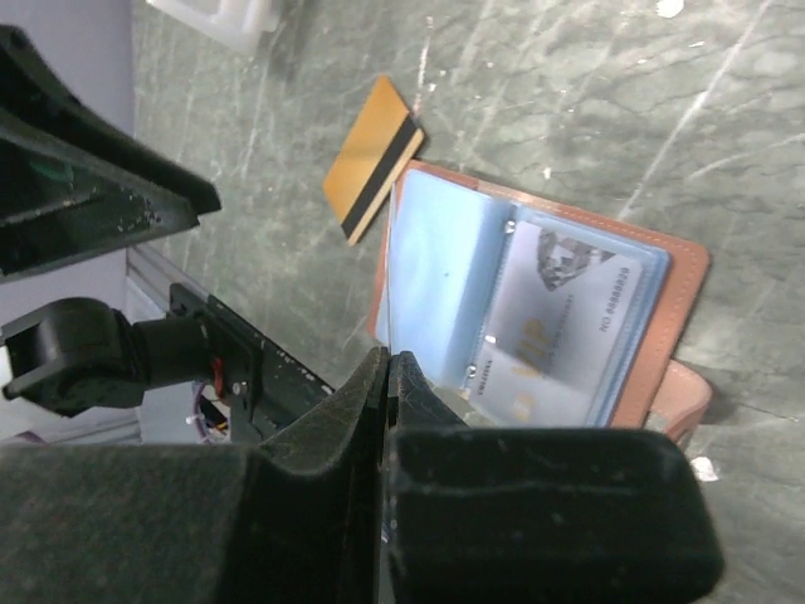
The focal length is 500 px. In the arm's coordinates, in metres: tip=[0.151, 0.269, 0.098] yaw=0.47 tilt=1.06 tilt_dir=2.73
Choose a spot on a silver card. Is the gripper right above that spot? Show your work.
Silver card: pixel (572, 296)
Spot straight below the gripper: (544, 323)
Error right in the picture ≈ 0.012 m
Error up in the picture ≈ 0.012 m
Picture right, in the arm's axes = (cos(yaw), sin(yaw)) = (cos(0.47), sin(0.47)) = (0.892, 0.453)
Picture up, in the arm's axes = (-sin(yaw), cos(yaw)) = (-0.453, 0.892)
Move = error right * picture right + error up * picture up = 0.012 * (0.892, 0.453) + 0.012 * (-0.453, 0.892) = (0.005, 0.016) m
New position = tip + move = (0.151, 0.269) + (0.005, 0.016) = (0.156, 0.285) m
Length of the move = sqrt(0.005^2 + 0.016^2) = 0.017 m
Lined up (within 0.02 m)? 0.017 < 0.02, so yes
